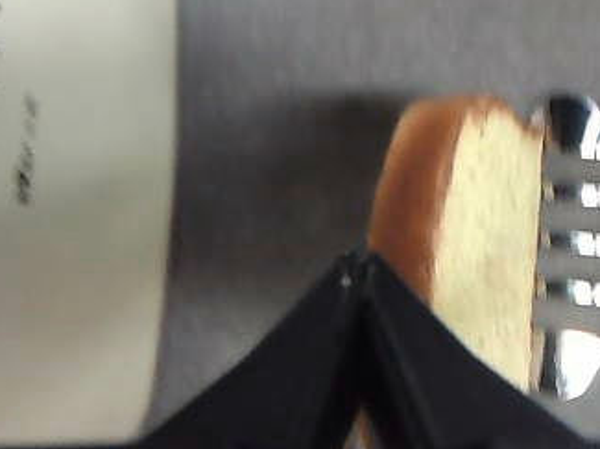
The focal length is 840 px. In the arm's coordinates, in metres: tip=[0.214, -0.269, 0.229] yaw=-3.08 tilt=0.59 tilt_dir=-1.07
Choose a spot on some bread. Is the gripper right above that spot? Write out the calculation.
Bread: at (453, 220)
Going straight down, the gripper lands at: (474, 287)
Gap right in the picture ≈ -0.002 m
Gap up in the picture ≈ 0.017 m
Picture right, in the arm's axes = (cos(yaw), sin(yaw)) = (cos(-3.08), sin(-3.08)) = (-0.998, -0.062)
Picture up, in the arm's axes = (-sin(yaw), cos(yaw)) = (0.062, -0.998)
Move = gap right × picture right + gap up × picture up = -0.002 × (-0.998, -0.062) + 0.017 × (0.062, -0.998) = (0.003, -0.017) m
Goal = tip + move = (0.214, -0.269) + (0.003, -0.017) = (0.217, -0.286) m
Length of the move = √(0.003² + (-0.017)²) = 0.017 m
Lined up (within 0.02 m)? 0.017 < 0.02, so yes
